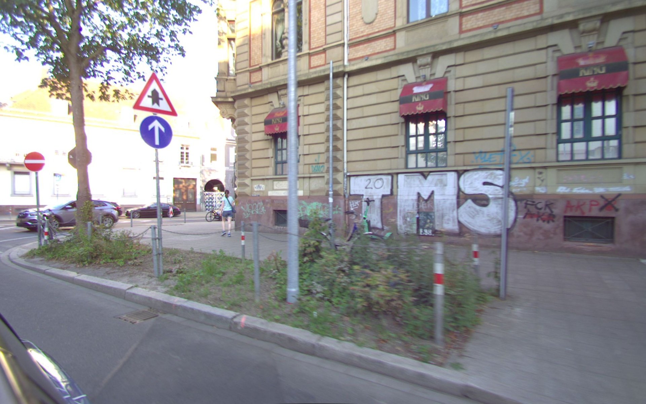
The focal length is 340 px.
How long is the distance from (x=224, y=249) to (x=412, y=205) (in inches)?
205

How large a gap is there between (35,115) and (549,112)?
1480 inches

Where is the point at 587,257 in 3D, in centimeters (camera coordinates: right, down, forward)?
(561, 114, 698)

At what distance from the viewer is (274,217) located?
1180 centimetres

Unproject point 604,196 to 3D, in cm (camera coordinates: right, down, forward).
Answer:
(604, -9, 707)

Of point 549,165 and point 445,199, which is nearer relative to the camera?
point 549,165

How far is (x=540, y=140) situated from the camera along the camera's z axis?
7.76 m

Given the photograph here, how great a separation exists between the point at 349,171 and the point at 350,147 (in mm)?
696

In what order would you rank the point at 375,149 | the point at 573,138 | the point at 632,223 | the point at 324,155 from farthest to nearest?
the point at 324,155 > the point at 375,149 > the point at 573,138 > the point at 632,223

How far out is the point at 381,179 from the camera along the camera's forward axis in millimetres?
9821

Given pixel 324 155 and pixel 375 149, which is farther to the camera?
pixel 324 155

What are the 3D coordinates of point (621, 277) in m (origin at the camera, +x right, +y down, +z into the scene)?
(4.97, 1.22, 5.49)

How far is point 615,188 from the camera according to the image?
23.0ft

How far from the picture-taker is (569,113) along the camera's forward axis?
7.55m

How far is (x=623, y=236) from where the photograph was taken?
6.92 m

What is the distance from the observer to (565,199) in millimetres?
7436

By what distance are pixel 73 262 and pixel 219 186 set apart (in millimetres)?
38152

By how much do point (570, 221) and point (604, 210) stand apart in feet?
2.13

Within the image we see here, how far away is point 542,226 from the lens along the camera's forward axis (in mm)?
7620

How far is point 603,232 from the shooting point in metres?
7.34

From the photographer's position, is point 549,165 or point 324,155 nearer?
point 549,165

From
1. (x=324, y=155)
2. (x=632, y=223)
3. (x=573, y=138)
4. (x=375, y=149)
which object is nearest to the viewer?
(x=632, y=223)

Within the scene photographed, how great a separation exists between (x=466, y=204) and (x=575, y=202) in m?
2.20
